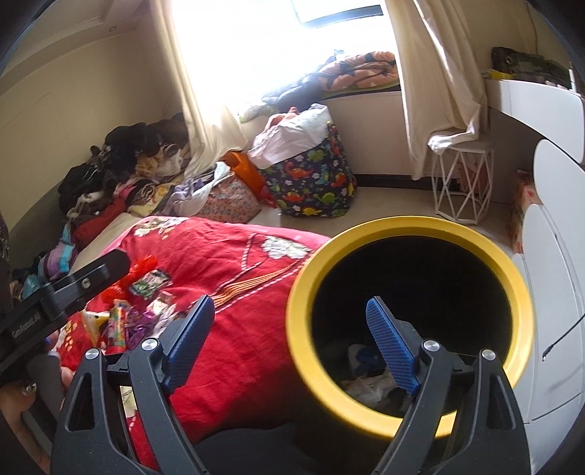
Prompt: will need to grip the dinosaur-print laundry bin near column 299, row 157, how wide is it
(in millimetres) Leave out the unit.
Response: 484

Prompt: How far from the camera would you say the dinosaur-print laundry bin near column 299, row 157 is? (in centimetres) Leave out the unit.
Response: 106.8

